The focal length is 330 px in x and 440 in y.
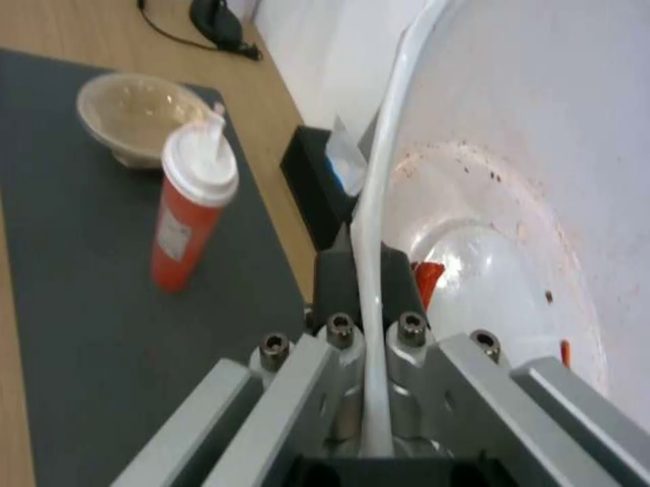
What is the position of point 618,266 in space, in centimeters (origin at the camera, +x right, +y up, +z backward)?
(16.5, -1.0, -18.3)

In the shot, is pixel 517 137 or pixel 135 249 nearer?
pixel 517 137

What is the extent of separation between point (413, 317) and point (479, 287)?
108 millimetres

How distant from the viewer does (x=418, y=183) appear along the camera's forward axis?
0.581 ft

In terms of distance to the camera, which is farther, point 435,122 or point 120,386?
point 120,386

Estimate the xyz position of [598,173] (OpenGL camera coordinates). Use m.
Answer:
(0.150, 0.028, -0.179)

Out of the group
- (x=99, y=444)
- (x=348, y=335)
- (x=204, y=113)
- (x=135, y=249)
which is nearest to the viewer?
(x=348, y=335)

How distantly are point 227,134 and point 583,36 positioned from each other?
677 mm

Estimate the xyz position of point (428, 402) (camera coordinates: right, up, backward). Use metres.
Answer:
(0.027, -0.032, -0.088)

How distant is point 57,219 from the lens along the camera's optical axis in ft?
1.508

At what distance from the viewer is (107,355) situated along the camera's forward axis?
0.414 m

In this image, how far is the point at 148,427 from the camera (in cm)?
40.1

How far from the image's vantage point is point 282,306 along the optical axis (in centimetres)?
59.1

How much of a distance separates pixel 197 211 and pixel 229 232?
0.724ft

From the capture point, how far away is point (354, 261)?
4.77 inches

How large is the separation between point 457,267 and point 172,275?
0.410 meters

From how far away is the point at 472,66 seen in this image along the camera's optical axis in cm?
15.5

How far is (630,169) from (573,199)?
0.026 metres

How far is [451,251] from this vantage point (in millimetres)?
186

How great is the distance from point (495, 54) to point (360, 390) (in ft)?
0.444

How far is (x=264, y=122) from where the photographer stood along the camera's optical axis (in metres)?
0.827

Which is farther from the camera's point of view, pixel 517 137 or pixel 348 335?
pixel 517 137

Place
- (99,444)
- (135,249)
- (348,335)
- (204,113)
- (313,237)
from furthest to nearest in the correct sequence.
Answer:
1. (313,237)
2. (204,113)
3. (135,249)
4. (99,444)
5. (348,335)
